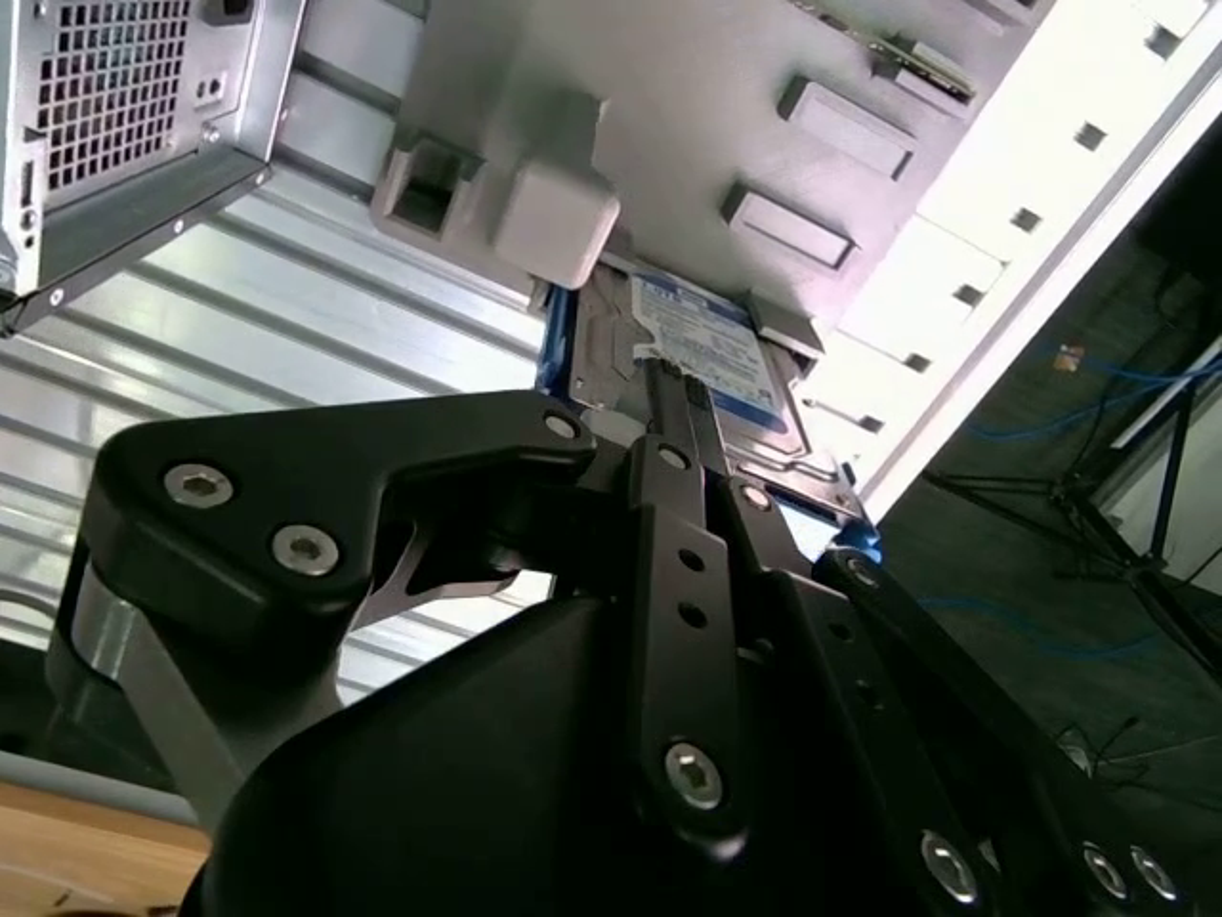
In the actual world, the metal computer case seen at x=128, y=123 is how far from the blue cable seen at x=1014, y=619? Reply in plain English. Approximately 170.7 cm.
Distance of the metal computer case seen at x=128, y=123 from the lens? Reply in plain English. Roughly 23.1 cm from the viewpoint.
